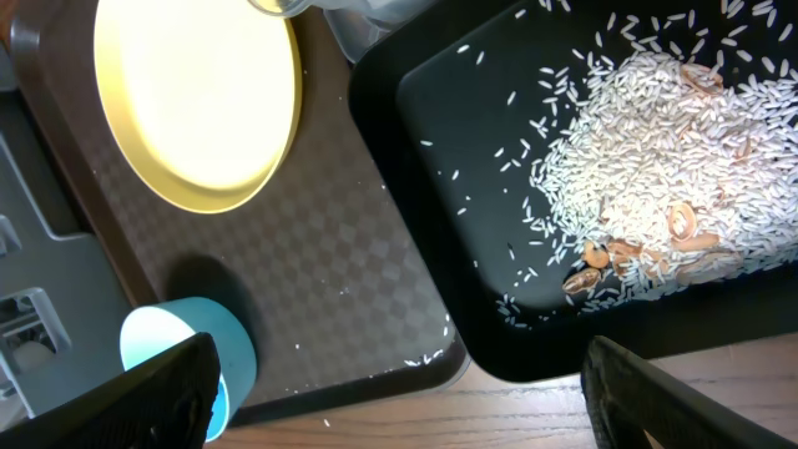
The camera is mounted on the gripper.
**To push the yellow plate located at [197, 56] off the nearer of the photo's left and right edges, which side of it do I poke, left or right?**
Right.

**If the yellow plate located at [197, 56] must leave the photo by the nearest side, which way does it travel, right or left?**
Left.

